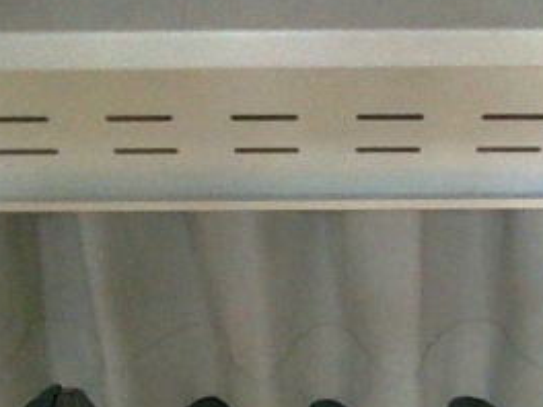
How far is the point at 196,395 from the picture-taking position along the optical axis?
816 millimetres

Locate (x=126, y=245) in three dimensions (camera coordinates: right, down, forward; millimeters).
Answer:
(-128, 37, 733)

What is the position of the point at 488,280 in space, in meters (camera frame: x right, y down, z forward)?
(0.198, 0.070, 0.740)

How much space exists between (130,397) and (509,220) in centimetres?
38.9

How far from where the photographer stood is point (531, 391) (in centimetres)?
74.6

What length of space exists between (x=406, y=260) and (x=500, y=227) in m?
0.092

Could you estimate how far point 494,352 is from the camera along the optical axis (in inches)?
30.34

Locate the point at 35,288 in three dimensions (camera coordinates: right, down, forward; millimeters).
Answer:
(-219, 80, 773)

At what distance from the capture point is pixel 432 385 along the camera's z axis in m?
0.786

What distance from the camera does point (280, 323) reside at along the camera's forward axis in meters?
0.746

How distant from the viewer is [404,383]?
2.491 ft

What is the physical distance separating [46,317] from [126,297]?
0.328 ft

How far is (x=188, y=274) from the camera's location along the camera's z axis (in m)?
0.772

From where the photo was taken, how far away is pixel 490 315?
0.757 m

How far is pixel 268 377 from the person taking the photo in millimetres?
768
